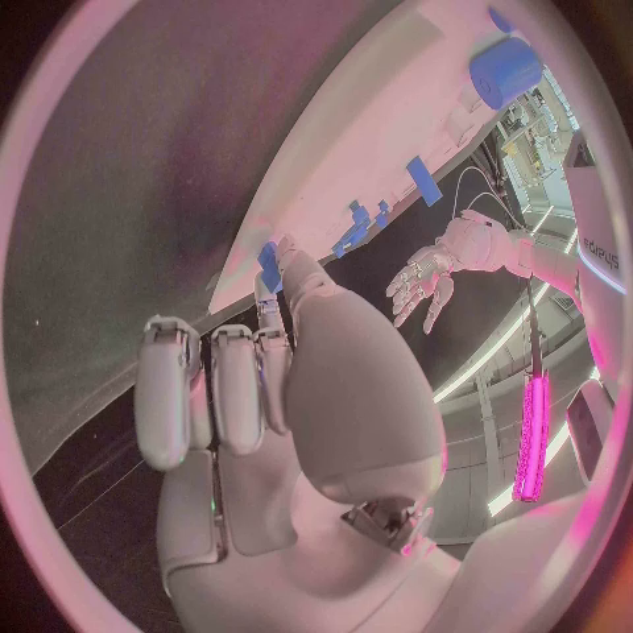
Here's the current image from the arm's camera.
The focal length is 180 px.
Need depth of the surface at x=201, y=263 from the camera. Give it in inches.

3.8 inches.

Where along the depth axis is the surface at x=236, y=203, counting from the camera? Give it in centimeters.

7.6 centimeters.

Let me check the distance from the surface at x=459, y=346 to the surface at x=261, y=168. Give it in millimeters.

1519 millimeters.

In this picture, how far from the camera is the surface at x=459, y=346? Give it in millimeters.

1049 millimeters.

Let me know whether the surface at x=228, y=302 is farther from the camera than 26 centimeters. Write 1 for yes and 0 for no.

0

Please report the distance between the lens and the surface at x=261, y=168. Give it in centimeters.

6.7 centimeters.

